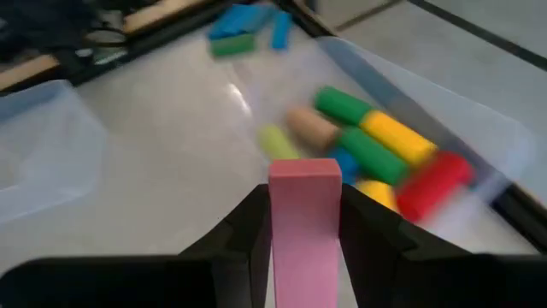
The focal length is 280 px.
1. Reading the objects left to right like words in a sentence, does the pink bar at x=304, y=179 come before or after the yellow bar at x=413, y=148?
before
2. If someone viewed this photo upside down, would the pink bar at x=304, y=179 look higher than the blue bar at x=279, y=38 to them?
yes
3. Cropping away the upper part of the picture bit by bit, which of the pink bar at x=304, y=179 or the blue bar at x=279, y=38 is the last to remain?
the pink bar
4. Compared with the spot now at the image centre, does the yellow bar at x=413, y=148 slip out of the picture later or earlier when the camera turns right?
later
